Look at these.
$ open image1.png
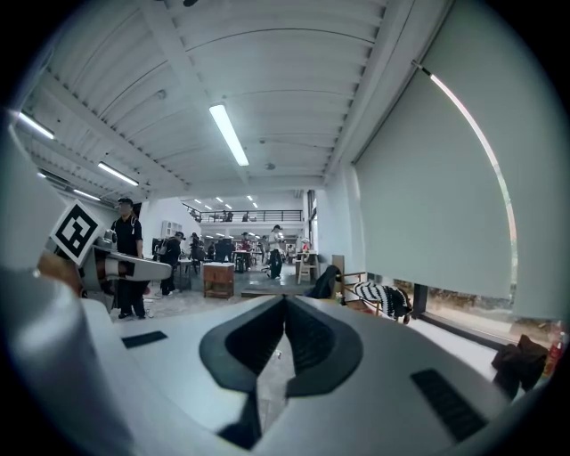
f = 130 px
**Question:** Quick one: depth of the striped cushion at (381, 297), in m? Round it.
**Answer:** ~0.8 meters

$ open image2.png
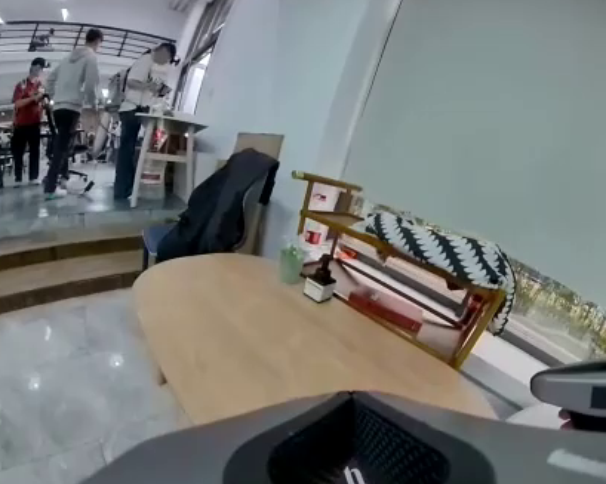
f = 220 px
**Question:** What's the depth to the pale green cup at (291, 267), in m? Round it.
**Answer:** ~0.7 meters

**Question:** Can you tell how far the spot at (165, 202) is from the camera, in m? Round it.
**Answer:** ~2.1 meters

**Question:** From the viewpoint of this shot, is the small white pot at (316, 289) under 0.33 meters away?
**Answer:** no

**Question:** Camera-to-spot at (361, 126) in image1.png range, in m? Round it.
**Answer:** ~1.4 meters

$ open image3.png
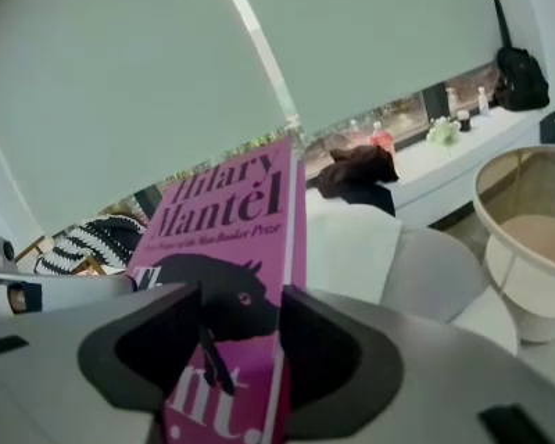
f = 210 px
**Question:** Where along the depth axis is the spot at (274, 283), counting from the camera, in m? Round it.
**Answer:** ~0.1 meters

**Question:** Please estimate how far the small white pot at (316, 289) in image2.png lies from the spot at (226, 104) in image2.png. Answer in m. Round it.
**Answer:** ~2.1 meters

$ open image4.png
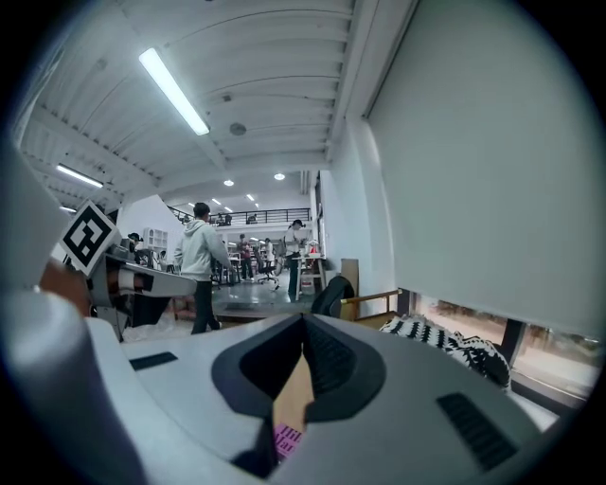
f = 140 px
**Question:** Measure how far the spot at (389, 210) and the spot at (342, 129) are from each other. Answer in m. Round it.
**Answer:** ~1.3 meters

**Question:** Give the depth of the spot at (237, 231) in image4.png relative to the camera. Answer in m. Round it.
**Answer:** ~3.9 meters

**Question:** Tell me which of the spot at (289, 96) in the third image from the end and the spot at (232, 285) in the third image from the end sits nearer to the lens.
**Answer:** the spot at (232, 285) in the third image from the end

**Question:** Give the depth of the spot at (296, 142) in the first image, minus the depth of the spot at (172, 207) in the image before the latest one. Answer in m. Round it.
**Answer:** 1.9 meters

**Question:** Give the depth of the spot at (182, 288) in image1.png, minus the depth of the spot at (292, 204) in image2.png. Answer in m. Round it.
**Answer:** 1.4 meters

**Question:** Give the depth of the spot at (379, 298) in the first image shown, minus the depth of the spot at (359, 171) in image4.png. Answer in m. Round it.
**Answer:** -0.4 meters

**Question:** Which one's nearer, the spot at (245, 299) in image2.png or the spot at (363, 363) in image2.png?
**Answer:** the spot at (363, 363) in image2.png

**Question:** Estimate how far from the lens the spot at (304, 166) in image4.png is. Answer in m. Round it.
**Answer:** ~2.3 meters

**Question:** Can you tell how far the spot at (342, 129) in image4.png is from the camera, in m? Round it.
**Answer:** ~1.5 meters

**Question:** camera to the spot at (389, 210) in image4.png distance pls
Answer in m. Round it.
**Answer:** ~1.1 meters

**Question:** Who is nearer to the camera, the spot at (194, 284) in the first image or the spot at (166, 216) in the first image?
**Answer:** the spot at (194, 284) in the first image

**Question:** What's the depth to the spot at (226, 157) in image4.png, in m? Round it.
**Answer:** ~2.1 meters

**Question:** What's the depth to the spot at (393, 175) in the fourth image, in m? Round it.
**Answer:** ~1.0 meters

